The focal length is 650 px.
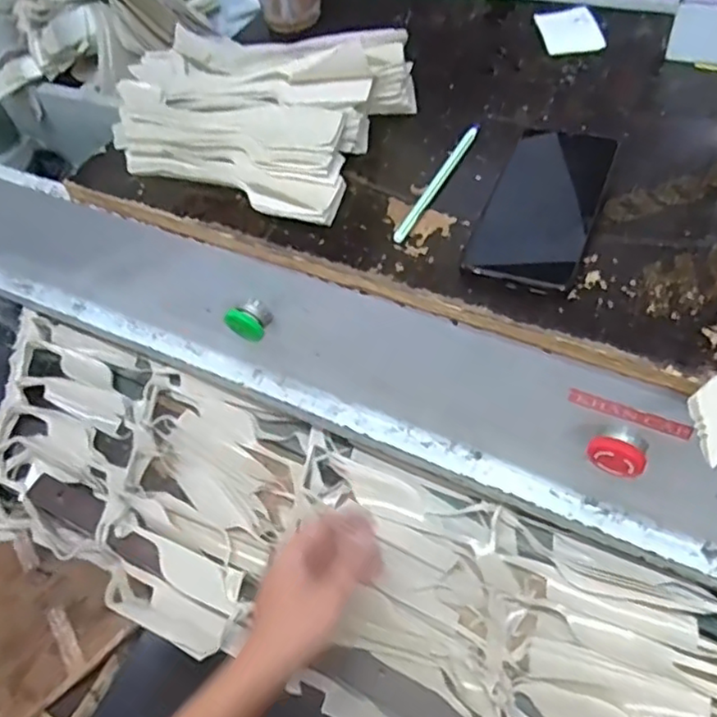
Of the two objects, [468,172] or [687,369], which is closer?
[687,369]

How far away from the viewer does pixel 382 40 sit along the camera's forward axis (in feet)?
1.885

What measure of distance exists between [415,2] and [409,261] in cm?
38.8

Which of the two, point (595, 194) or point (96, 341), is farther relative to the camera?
point (96, 341)

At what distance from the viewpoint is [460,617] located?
1.920 feet

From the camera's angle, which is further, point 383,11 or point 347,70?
point 383,11

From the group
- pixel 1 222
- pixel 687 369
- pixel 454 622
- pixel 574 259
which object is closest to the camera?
pixel 687 369

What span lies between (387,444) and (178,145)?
332 millimetres

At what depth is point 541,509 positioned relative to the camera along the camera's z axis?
1.886ft

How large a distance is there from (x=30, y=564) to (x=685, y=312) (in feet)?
6.248

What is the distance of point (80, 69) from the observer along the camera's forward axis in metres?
0.804

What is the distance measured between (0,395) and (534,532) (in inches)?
26.47

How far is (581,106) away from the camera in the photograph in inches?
21.40

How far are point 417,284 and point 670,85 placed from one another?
0.307m

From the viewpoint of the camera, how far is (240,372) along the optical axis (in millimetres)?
704

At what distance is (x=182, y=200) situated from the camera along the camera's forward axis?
0.543 meters

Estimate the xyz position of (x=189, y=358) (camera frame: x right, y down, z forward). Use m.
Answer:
(-0.189, 0.000, 0.728)

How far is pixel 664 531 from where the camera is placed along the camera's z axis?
539 mm

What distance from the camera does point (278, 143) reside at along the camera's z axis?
0.525 meters

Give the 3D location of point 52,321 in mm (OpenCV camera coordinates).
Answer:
(-400, -49, 855)

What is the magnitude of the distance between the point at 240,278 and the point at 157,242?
0.395 ft

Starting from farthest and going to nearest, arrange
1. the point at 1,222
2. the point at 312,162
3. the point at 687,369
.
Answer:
the point at 1,222, the point at 312,162, the point at 687,369

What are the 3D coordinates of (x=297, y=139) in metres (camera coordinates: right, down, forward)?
(-0.048, -0.173, 0.515)
